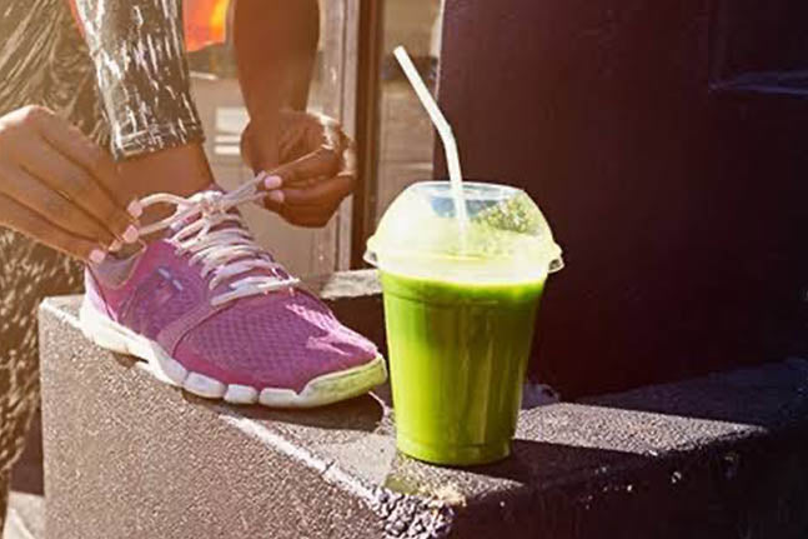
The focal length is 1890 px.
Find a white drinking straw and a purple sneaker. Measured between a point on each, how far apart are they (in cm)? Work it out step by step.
White drinking straw: pixel (443, 136), depth ≈ 96.4 cm
Purple sneaker: pixel (225, 313), depth ≈ 115.2 cm
Offset in the image plane ≈ 15.5 cm
Depth offset = 115.2 - 96.4 = 18.8 cm
Distance = √(offset in the image plane² + depth offset²) = √(15.5² + 18.8²) = 24.4 cm
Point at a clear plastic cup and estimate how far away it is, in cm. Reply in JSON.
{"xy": [460, 314], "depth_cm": 96.3}
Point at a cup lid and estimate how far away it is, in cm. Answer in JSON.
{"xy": [485, 244], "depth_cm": 96.4}
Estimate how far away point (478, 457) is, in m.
1.016
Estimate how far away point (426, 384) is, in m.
0.988
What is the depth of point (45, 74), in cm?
146.7
